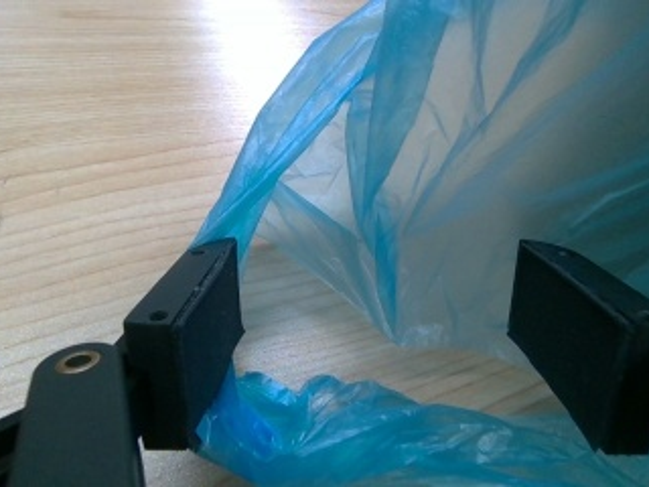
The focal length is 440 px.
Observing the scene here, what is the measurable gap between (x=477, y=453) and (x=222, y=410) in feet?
0.178

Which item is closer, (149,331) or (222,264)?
(149,331)

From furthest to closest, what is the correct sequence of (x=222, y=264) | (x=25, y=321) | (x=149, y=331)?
(x=25, y=321) → (x=222, y=264) → (x=149, y=331)

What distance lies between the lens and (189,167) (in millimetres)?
158

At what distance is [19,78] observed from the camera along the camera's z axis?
0.177 meters

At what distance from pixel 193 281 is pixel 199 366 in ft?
0.049

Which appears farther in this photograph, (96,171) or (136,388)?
(96,171)

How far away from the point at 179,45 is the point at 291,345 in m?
0.156

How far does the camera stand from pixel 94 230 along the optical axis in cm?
13.8

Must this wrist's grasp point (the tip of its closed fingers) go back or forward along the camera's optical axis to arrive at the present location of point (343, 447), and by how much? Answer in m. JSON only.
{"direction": "back", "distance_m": 0.025}

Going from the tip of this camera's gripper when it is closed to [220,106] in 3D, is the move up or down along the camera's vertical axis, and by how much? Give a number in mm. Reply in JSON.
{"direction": "up", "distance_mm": 63}

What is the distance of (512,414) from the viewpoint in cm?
11.3

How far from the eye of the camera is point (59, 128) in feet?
0.534

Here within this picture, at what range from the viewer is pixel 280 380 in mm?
107

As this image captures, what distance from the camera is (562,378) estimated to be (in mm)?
80

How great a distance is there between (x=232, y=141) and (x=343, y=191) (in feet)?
0.168

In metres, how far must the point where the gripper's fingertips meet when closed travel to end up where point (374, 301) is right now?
0.020

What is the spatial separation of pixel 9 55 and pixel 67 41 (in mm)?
24

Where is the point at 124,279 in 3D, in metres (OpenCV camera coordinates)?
(-0.058, 0.010, 0.129)

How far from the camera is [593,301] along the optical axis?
0.071 m

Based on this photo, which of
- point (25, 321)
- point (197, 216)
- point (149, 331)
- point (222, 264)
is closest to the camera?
point (149, 331)

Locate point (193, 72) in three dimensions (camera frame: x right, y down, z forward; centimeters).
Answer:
(-5.7, -7.5, 19.3)

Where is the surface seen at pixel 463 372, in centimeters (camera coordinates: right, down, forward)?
(4.0, 3.7, 12.4)

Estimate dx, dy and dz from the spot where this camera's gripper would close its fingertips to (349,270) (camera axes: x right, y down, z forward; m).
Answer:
(-0.006, 0.000, 0.015)

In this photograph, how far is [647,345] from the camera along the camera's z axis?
0.064 metres
